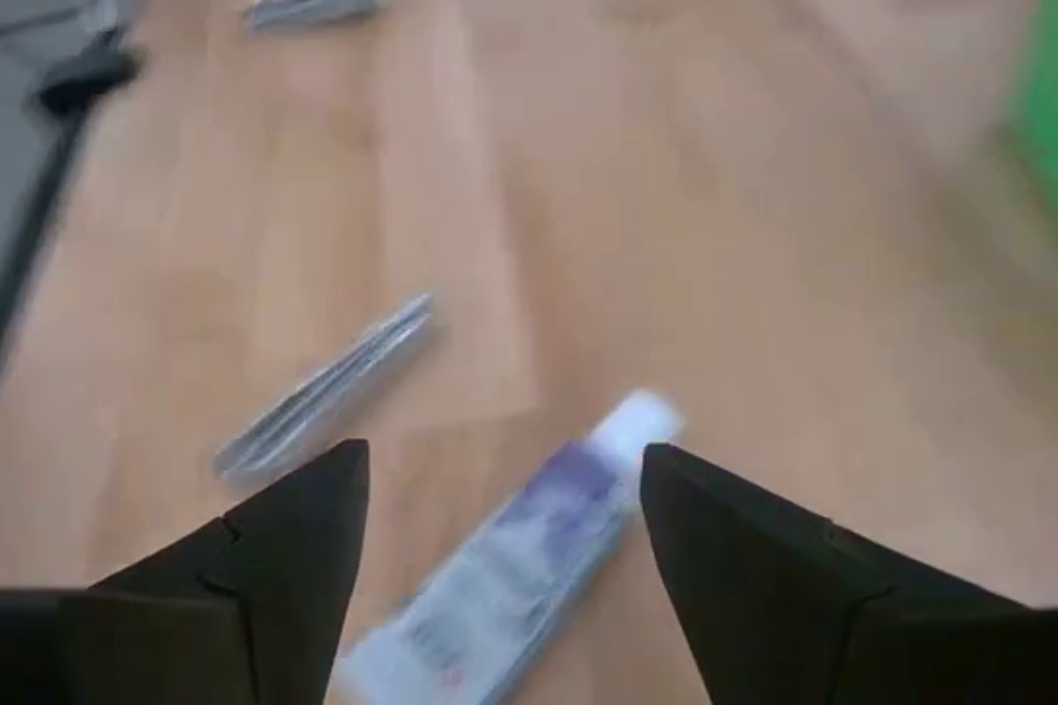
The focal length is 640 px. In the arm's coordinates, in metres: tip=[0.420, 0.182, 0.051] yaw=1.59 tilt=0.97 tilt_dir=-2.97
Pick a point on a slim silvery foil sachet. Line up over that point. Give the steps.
Slim silvery foil sachet: pixel (322, 384)
Going straight down, the gripper lands at: (547, 541)
Offset right in the image: about -0.065 m
Offset up in the image: about 0.054 m
Image right, in the arm's axes = (cos(yaw), sin(yaw)) = (cos(1.59), sin(1.59)) = (-0.019, 1.000)
Image up, in the arm's axes = (-sin(yaw), cos(yaw)) = (-1.000, -0.019)
Move = offset right * image right + offset up * image up = -0.065 * (-0.019, 1.000) + 0.054 * (-1.000, -0.019) = (-0.053, -0.066) m
Target = tip + move = (0.420, 0.182) + (-0.053, -0.066) = (0.367, 0.116) m
Distance to move = sqrt((-0.053)^2 + (-0.066)^2) = 0.085 m
Lined up already (within 0.02 m)? 0.085 >= 0.02, so no
